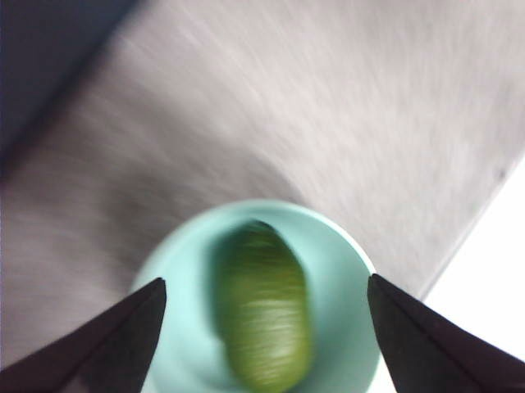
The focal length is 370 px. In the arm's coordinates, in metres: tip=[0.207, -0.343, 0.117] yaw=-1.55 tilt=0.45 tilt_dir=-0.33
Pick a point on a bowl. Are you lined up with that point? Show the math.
Bowl: at (344, 286)
Spot straight below the gripper: (251, 265)
Gap right in the image: about 0.052 m
Gap up in the image: about -0.014 m
Image right, in the arm's axes = (cos(yaw), sin(yaw)) = (cos(-1.55), sin(-1.55)) = (0.021, -1.000)
Image up, in the arm's axes = (-sin(yaw), cos(yaw)) = (1.000, 0.021)
Move = gap right * image right + gap up * image up = 0.052 * (0.021, -1.000) + (-0.014) * (1.000, 0.021) = (-0.013, -0.052) m
New position = tip + move = (0.207, -0.343) + (-0.013, -0.052) = (0.194, -0.395) m
Length of the move = sqrt((-0.013)^2 + (-0.052)^2) = 0.054 m
Lined up (within 0.02 m)? 0.054 >= 0.02, so no
